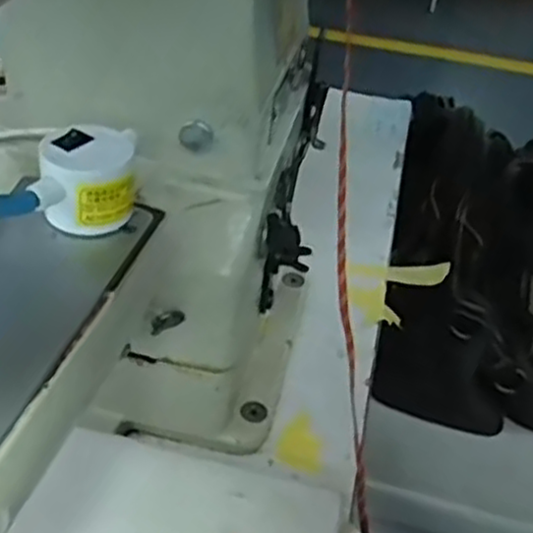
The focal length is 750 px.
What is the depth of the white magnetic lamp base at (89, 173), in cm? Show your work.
Edges: (82, 124), (82, 236)
Actual span: about 4.5 cm
Span in pixels = 236 - 124 = 112 px
Depth = focal length * actual span / span in pixels = 750 * 4.5 / 112 = 30.1 cm
